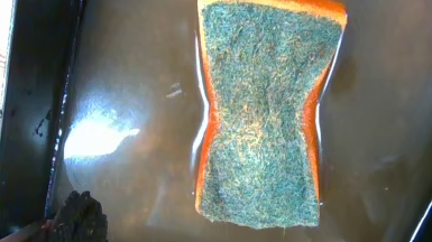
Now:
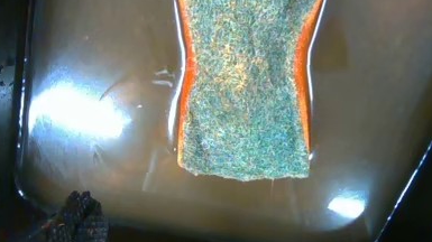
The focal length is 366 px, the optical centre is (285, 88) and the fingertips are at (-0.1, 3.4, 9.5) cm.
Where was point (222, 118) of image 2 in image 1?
[239, 170]
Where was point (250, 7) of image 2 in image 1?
[266, 72]
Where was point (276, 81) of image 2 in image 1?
[287, 135]
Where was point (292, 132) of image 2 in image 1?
[302, 183]
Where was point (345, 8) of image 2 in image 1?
[354, 62]
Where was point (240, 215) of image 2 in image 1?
out of view
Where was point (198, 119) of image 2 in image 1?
[217, 168]
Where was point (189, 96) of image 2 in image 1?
[210, 147]
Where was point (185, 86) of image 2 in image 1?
[207, 137]
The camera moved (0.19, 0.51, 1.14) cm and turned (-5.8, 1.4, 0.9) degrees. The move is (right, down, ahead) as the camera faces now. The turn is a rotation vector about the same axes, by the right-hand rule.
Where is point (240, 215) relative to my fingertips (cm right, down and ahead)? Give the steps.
Match in image 1: out of view, so can't triangulate
Estimated depth ~ 18.2 cm
Right of the camera = (x - centre x) * depth / focal length = (240 - 285) * 18.2 / 366 = -2.2 cm
Down from the camera = (y - centre y) * depth / focal length = (215 - 88) * 18.2 / 366 = 6.3 cm
From the fingertips = (right, down, depth) - fingertips = (-2.2, 6.3, 18.2) - (-0.1, 3.4, 9.5) = (-2.1, 2.9, 8.7) cm
Between the fingers? no
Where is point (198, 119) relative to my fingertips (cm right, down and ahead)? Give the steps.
Match in image 1: (217, 168)
Lens distortion: small, but the parallax is too slight for a reliable depth
Estimated depth ~ 13.0 cm
Right of the camera = (x - centre x) * depth / focal length = (198 - 285) * 13.0 / 366 = -3.1 cm
Down from the camera = (y - centre y) * depth / focal length = (119 - 88) * 13.0 / 366 = 1.1 cm
From the fingertips = (right, down, depth) - fingertips = (-3.1, 1.1, 13.0) - (-0.1, 3.4, 9.5) = (-3.0, -2.3, 3.5) cm
Between the fingers? no
